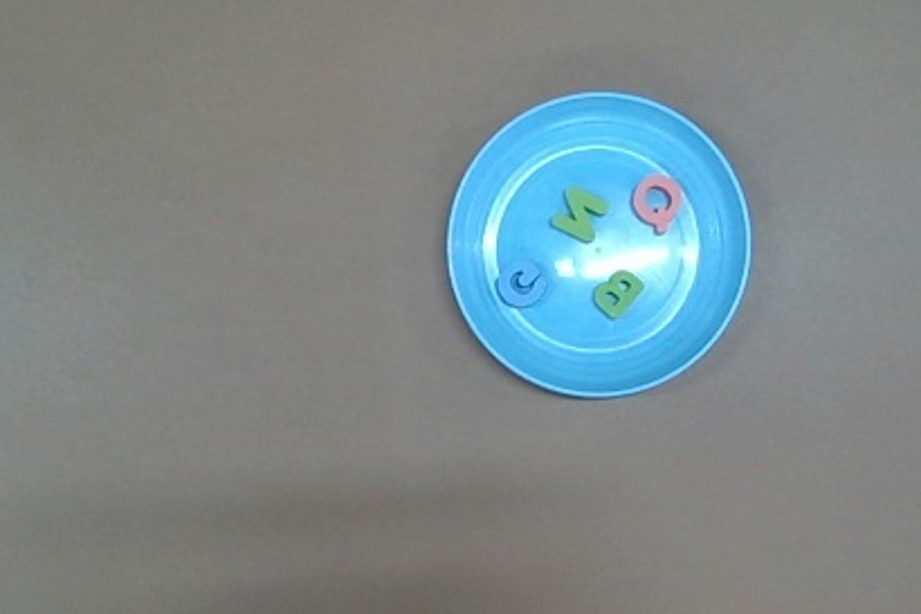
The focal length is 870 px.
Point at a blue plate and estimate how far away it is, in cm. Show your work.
Location: (600, 232)
Edges: (491, 352), (707, 136)
Size in the image = √((707 − 491)² + (352 − 136)²) = 305 px
Physical size ≈ 20.0 cm
Depth = focal length × physical size ÷ size in the image = 870 × 20.0 ÷ 305 = 57.0 cm
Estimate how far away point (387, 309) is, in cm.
60.3
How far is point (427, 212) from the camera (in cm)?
59.8
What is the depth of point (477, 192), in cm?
57.8
